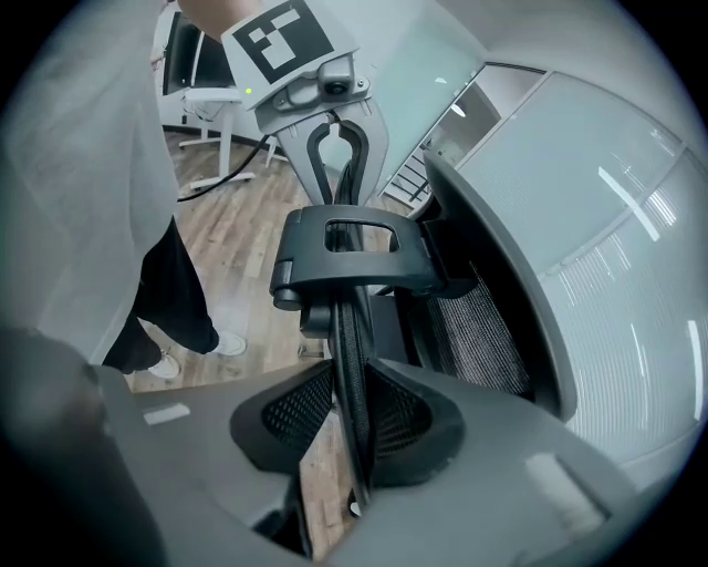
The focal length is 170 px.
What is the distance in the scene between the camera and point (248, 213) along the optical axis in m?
1.236

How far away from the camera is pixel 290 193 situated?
5.266 ft

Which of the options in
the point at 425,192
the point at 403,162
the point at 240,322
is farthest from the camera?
the point at 425,192

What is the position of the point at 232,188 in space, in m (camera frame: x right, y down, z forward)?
(-1.131, -0.871, 1.256)

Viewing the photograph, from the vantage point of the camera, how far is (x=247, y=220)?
1201 mm

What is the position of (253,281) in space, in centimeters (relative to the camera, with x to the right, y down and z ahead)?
(-66.3, 0.2, 102.3)

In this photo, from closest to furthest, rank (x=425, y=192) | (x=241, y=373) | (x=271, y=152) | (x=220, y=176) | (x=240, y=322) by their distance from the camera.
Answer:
(x=241, y=373) → (x=240, y=322) → (x=220, y=176) → (x=271, y=152) → (x=425, y=192)

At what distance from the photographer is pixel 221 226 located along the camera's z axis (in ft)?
3.482

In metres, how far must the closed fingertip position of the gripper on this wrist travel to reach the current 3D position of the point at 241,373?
0.974

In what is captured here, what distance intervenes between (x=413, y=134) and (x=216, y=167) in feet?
7.681

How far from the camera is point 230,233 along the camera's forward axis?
3.540 feet

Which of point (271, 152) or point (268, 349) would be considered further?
point (271, 152)

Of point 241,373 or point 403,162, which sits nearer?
point 241,373

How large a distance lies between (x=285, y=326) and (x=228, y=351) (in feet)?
1.212

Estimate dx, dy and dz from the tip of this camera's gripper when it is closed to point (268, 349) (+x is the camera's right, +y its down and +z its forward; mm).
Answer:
(-488, 342, 771)

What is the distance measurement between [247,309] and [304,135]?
105.2 centimetres

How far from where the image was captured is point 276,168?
1.689 metres

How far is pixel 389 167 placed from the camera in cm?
210.9

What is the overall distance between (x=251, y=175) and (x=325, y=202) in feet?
6.078

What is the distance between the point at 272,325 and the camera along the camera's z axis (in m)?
0.959

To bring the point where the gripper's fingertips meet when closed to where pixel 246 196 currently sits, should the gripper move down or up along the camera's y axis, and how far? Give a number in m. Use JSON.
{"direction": "up", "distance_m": 0.839}

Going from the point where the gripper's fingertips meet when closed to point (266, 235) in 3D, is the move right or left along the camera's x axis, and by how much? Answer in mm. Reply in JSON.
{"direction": "left", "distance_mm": 694}

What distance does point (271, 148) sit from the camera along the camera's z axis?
1603 mm

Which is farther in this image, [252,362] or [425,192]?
[425,192]

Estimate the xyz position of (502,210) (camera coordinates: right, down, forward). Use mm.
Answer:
(961, -454, 819)

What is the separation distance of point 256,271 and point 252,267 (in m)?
0.043

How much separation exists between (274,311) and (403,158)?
8.042 feet
